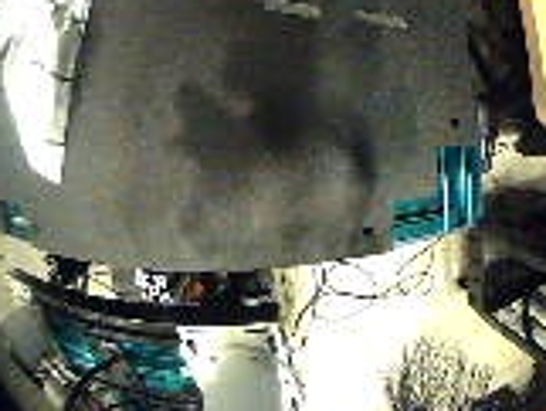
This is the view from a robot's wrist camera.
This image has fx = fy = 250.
I need to know: is the surface at (395, 324) nearer the camera than the surface at (262, 331) is?
a) Yes b) No
b) No
which is deeper the surface at (164, 134) or the surface at (418, 310)
a) the surface at (418, 310) b) the surface at (164, 134)
a) the surface at (418, 310)
How far into the scene is the surface at (490, 147), counting from the camera?
a) 32.2in b) 68.0in
a) 32.2in
From the camera, how far is the surface at (184, 28)?
a) 7.4in b) 2.0in c) 1.1in d) 3.9in
a) 7.4in
Estimate how far the surface at (262, 331) lies from the surface at (418, 297) in the physical scene.
a) 77.7in b) 41.1in
b) 41.1in
Would the surface at (418, 297) be more than 20in from the camera in this shot?
a) Yes b) No
a) Yes
